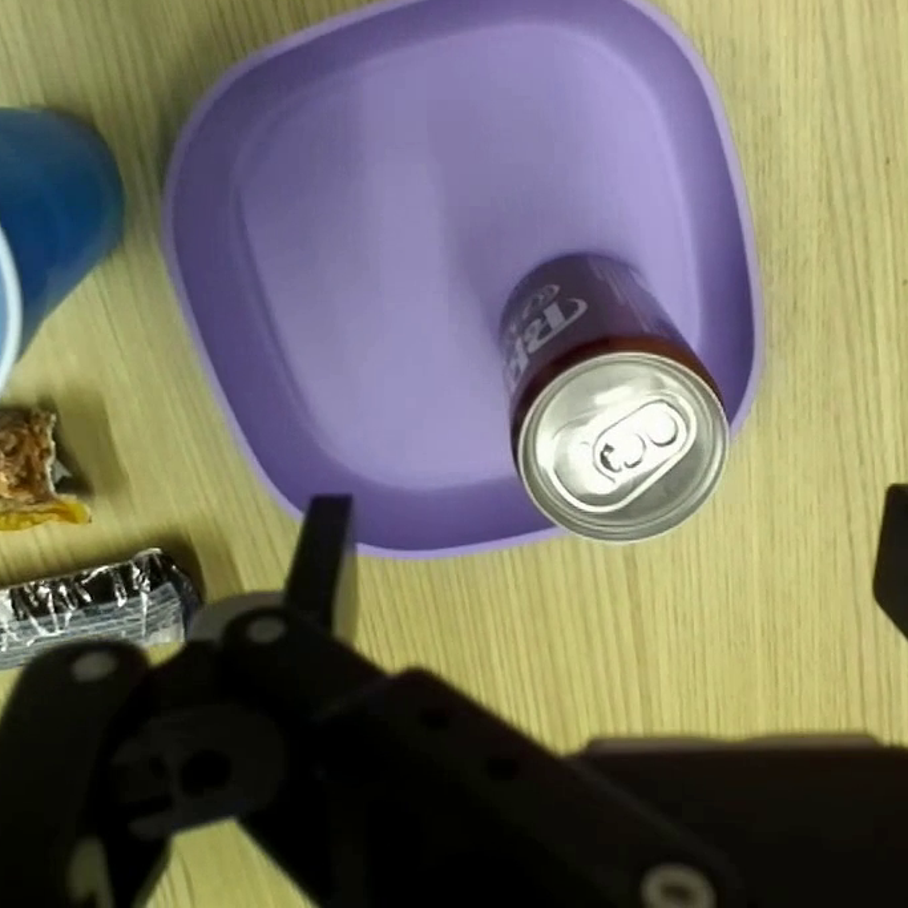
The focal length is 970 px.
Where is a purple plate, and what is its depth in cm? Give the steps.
Pixel: (392, 282)
Edges: (204, 361), (738, 172)
Size in the image = √((738 - 204)² + (361 - 172)²) = 566 px
Physical size ≈ 18.5 cm
Distance = focal length · physical size / size in the image = 970 · 18.5 / 566 = 31.7 cm
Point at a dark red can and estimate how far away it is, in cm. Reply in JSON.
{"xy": [613, 399], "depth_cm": 23.9}
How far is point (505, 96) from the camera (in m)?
0.32
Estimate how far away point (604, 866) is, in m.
0.07
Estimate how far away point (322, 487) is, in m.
0.37
